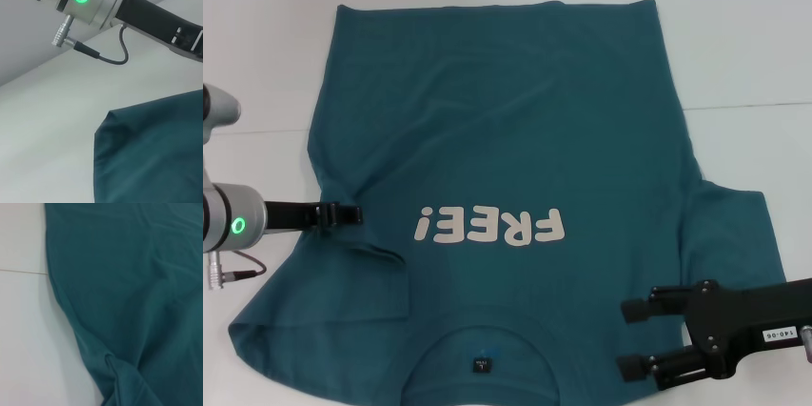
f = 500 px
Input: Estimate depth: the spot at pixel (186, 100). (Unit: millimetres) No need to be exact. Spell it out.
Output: five hundred fifty-seven millimetres
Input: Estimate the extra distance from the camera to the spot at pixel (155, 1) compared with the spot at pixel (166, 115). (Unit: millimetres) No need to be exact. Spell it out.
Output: four hundred twenty-one millimetres
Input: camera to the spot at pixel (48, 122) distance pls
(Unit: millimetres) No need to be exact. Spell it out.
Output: six hundred eighty-one millimetres
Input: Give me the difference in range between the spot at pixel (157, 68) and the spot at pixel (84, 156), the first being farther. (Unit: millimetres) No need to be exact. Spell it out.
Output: one hundred twenty-eight millimetres
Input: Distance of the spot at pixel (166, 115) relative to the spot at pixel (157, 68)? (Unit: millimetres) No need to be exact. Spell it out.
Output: one hundred fifty-five millimetres
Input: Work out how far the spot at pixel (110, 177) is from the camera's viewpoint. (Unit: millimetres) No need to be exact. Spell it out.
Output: five hundred one millimetres
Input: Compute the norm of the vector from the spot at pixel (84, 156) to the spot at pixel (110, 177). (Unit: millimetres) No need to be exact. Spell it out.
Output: seventy-six millimetres
